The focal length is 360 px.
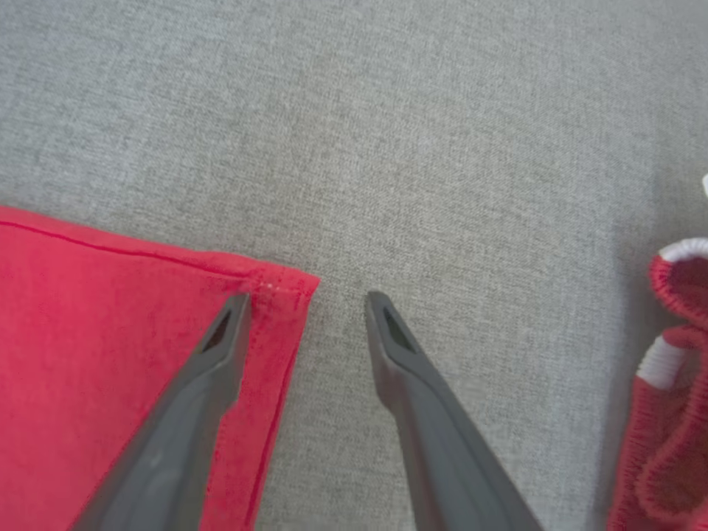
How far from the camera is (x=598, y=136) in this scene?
15.4 cm

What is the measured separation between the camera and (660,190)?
160 mm

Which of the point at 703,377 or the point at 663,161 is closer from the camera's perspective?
the point at 703,377

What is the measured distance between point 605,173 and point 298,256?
128mm

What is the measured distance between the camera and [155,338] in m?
0.099

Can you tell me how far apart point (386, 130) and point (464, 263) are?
2.09 inches

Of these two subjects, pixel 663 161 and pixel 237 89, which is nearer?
pixel 237 89

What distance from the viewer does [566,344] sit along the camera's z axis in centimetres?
13.6

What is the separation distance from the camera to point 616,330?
14.3cm

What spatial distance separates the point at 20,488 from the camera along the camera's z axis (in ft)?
0.280

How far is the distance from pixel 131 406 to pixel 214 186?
68 millimetres

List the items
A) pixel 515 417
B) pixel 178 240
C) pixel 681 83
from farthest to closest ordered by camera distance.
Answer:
1. pixel 681 83
2. pixel 515 417
3. pixel 178 240

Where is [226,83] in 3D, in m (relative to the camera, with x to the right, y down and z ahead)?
(-0.042, -0.060, 0.114)

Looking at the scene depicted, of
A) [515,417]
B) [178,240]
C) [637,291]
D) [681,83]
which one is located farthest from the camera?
[681,83]

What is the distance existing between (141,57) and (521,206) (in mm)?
140

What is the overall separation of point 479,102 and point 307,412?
0.414ft

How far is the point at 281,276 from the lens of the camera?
10.9 cm

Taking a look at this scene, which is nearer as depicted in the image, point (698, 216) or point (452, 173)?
point (452, 173)

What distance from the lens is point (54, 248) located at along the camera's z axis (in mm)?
94

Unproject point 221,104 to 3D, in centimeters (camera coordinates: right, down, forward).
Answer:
(-4.3, -5.2, 11.3)

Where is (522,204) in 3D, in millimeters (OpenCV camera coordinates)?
(61, -22, 138)

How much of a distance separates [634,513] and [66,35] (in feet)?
0.792

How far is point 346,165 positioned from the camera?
12.1 cm
